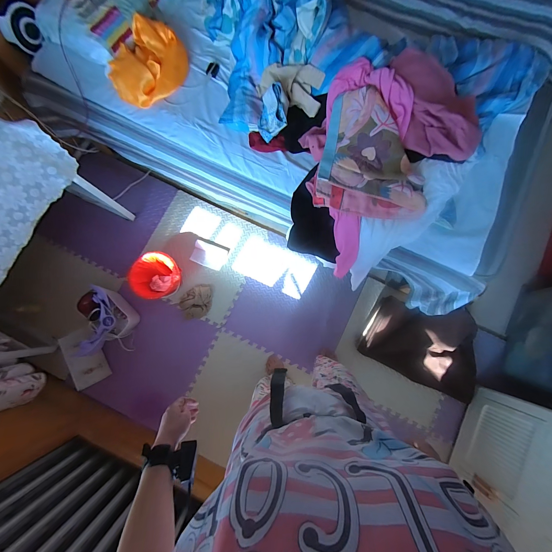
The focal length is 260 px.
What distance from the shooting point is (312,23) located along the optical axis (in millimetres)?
806

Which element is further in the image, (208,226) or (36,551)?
(208,226)

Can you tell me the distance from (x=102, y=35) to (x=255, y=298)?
1.13 m

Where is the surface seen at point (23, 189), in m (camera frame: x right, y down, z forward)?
(-0.781, -0.266, 0.790)

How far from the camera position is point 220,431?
115.4 centimetres

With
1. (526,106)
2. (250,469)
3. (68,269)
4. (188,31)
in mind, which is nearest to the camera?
(250,469)

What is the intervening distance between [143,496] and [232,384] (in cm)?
86.6

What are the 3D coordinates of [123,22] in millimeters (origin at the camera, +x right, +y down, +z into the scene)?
(-519, -862, 868)

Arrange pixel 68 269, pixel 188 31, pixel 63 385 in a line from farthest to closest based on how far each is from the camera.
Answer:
1. pixel 68 269
2. pixel 63 385
3. pixel 188 31

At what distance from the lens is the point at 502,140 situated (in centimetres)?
86.0

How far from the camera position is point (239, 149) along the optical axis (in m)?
0.93

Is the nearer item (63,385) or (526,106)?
(526,106)

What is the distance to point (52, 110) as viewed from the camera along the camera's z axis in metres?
1.02

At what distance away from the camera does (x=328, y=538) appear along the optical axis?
0.650 ft

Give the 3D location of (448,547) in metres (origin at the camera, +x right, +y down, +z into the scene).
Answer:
(0.128, 0.202, 0.191)

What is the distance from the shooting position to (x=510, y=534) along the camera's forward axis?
30.59 inches

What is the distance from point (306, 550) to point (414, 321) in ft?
3.83

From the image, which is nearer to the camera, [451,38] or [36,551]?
[36,551]

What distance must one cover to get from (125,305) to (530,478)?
169.2 cm

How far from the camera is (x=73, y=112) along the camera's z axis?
0.96 metres

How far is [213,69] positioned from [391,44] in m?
0.67

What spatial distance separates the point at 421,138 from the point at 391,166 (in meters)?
0.13

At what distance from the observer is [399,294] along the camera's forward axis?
4.147 ft
